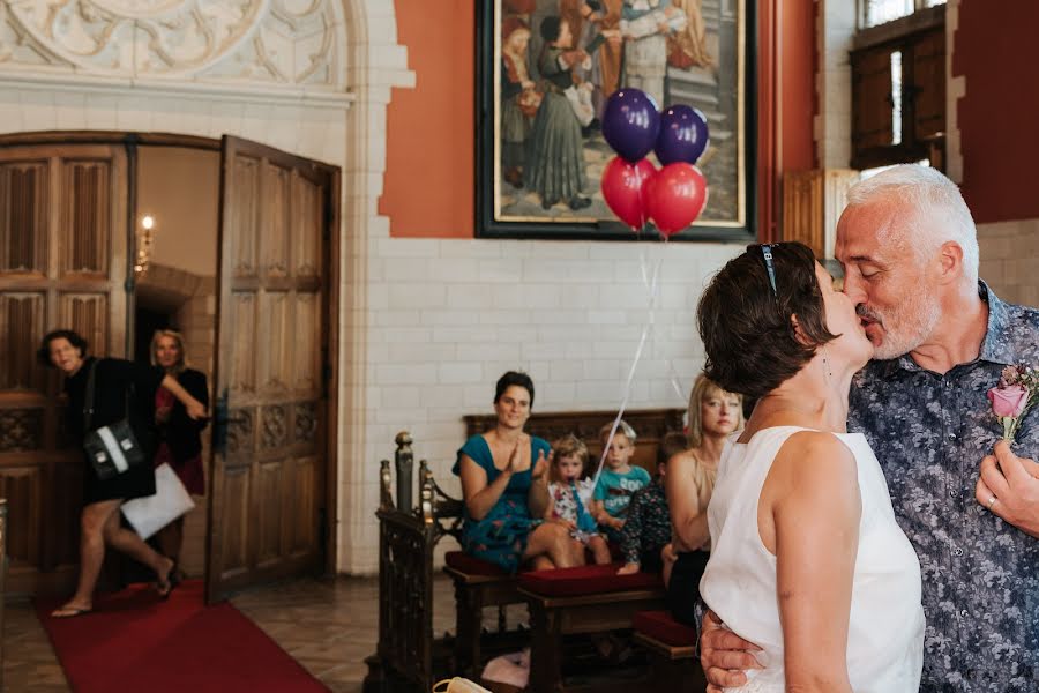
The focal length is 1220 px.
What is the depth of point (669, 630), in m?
4.67
